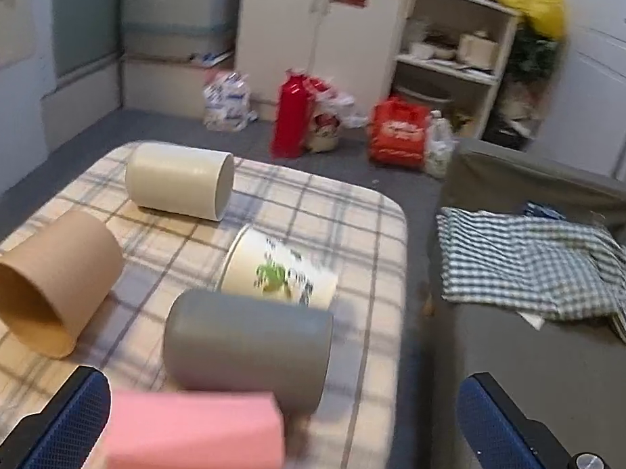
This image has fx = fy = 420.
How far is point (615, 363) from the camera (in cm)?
58.0
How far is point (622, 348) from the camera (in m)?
0.61
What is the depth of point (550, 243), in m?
0.76
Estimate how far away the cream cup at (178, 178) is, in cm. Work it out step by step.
Real span ≈ 7.0 cm
Endpoints: (173, 214), (183, 146)
Apparent span = √((183 - 173)² + (214 - 146)²) = 69 px
Distance from the camera = focal length · real span / apparent span = 420 · 7.0 / 69 = 42.6 cm
